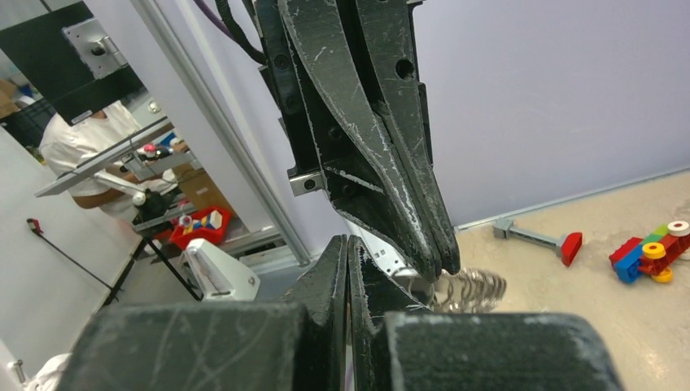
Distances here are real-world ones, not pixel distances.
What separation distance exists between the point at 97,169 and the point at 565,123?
1214mm

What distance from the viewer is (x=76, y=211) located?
2590 mm

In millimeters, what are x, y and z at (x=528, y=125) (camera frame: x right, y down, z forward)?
(364, -155, 722)

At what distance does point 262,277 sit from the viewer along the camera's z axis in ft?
3.024

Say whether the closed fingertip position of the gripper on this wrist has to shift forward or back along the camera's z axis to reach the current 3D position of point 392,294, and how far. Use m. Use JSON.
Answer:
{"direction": "back", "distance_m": 0.064}

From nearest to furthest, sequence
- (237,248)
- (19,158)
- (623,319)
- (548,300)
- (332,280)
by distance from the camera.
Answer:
(332,280), (623,319), (548,300), (237,248), (19,158)

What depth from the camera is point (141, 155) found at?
106.1cm

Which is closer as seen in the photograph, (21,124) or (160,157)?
(160,157)

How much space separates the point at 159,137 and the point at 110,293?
2.163m

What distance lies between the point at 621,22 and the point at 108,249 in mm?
3257

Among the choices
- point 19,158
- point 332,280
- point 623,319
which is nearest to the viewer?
point 332,280

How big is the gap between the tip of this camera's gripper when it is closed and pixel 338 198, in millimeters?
42

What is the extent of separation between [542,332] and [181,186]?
4.309 ft

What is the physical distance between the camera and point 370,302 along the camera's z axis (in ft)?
0.259

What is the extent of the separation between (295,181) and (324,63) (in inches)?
2.61

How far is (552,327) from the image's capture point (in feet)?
0.106

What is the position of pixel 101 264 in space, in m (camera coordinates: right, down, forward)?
(-1.884, 0.481, 2.631)

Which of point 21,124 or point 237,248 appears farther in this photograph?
point 21,124

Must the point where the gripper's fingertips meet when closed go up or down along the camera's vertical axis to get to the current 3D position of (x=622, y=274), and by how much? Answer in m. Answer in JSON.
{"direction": "down", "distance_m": 0.095}

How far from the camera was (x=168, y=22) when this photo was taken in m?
0.584

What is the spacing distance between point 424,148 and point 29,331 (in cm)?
281.7

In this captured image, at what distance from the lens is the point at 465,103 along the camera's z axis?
701 mm

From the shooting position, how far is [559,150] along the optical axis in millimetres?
752

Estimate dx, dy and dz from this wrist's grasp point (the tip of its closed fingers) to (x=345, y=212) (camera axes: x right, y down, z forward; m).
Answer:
(-0.001, -0.020, 0.025)

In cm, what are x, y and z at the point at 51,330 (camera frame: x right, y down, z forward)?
(-185.2, 80.1, 215.6)

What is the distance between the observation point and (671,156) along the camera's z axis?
751mm

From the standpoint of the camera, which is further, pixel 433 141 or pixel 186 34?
pixel 433 141
